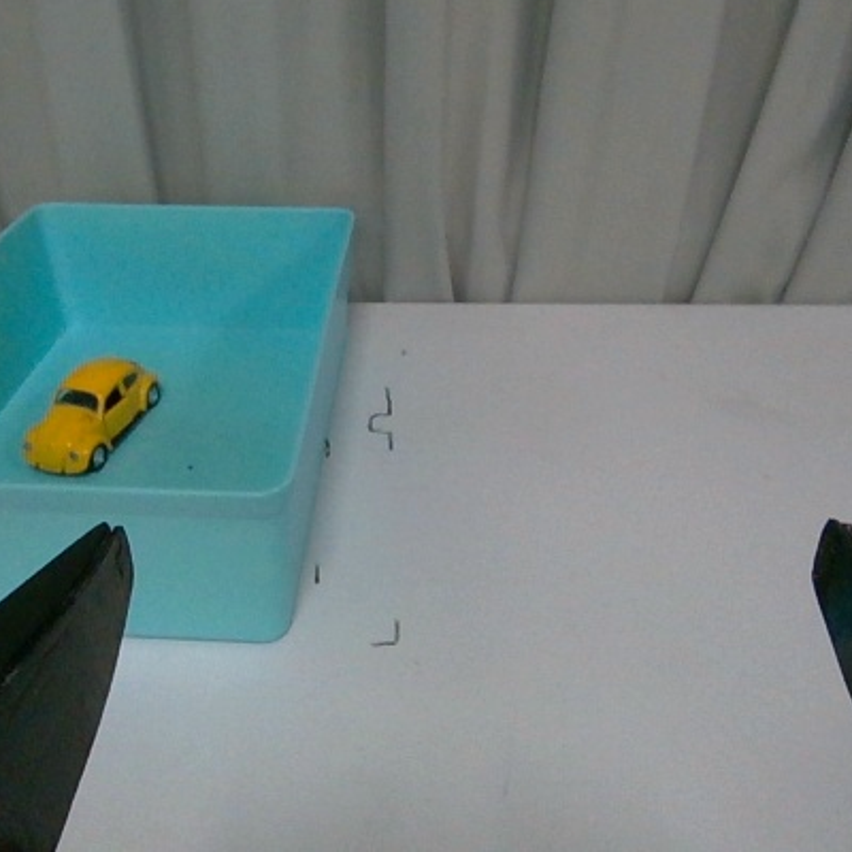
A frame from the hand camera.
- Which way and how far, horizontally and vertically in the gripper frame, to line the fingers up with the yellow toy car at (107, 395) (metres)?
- Go 0.173 metres to the left and 0.207 metres down.
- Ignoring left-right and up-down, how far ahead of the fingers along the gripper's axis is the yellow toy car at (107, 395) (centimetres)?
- Still 35.2 centimetres.
